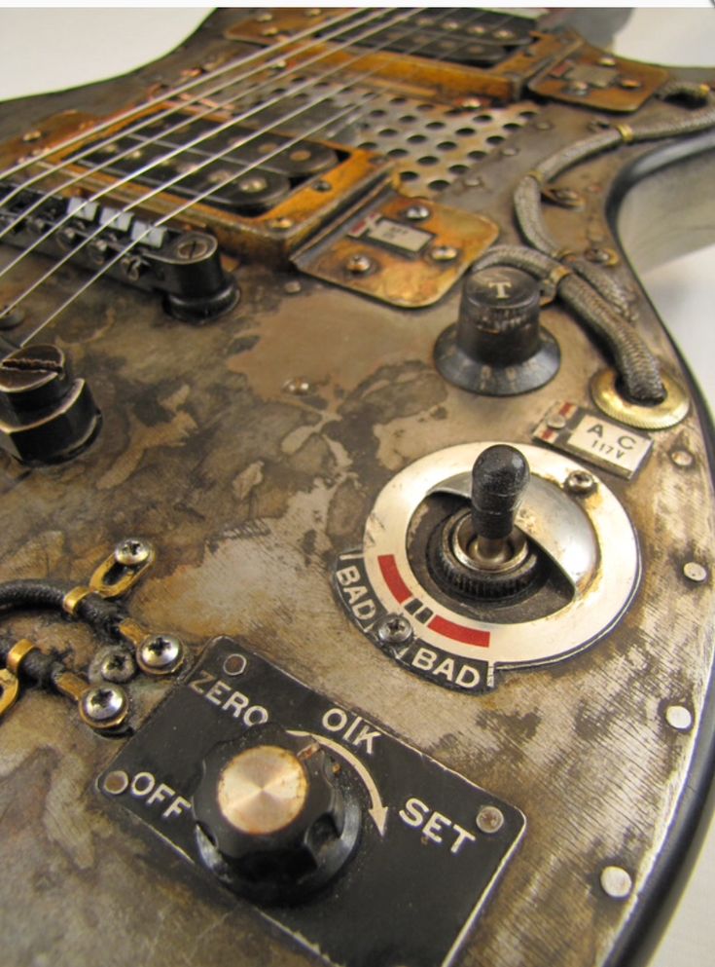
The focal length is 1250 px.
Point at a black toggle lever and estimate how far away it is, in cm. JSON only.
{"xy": [497, 496], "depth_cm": 21.7}
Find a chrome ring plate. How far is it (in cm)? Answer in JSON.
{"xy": [525, 635], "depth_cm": 22.3}
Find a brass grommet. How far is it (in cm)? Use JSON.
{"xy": [635, 410], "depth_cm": 25.8}
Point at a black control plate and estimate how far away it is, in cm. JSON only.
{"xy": [390, 783], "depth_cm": 20.7}
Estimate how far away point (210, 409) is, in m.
0.266
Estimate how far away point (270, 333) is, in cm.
28.2
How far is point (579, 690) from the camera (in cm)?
21.8
